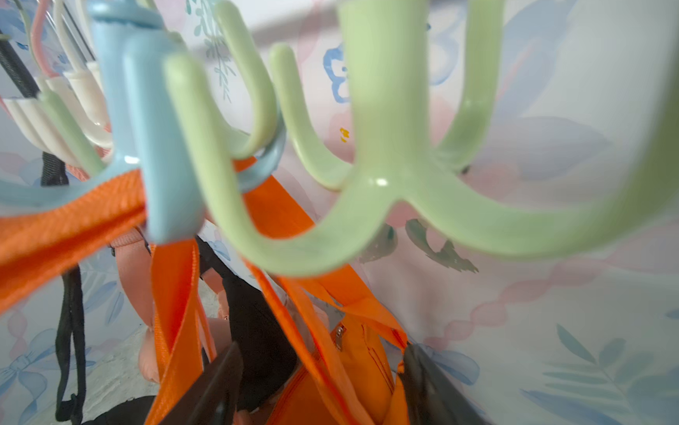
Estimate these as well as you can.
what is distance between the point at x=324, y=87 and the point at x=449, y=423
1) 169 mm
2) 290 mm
2
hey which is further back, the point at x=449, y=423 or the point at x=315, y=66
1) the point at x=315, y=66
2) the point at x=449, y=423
1
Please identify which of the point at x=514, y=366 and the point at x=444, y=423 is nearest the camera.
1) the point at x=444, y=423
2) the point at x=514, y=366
1
